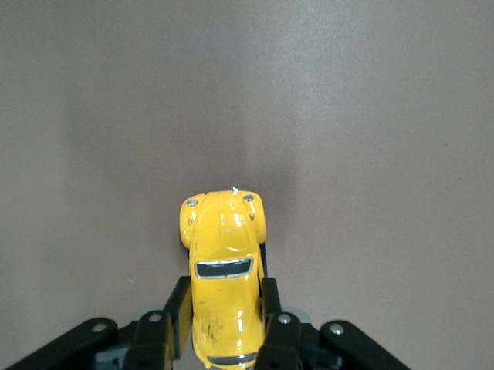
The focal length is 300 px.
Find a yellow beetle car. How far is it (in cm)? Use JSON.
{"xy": [221, 223], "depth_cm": 14.6}
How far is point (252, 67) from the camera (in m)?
0.175
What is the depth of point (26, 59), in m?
0.175
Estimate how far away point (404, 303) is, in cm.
18.0
